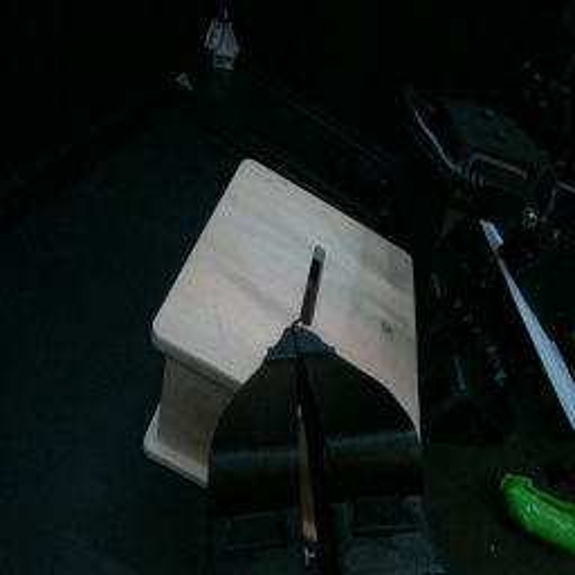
What's the z-distance of point column 394, row 466 from the camera, in inches?
Answer: About 2.8 in
What's the z-distance of point column 414, row 477 from the camera, in inches?
Answer: About 2.8 in
Judging from the image, how far is point column 414, row 477 from point column 394, row 466, in inches?
Answer: About 0.2 in
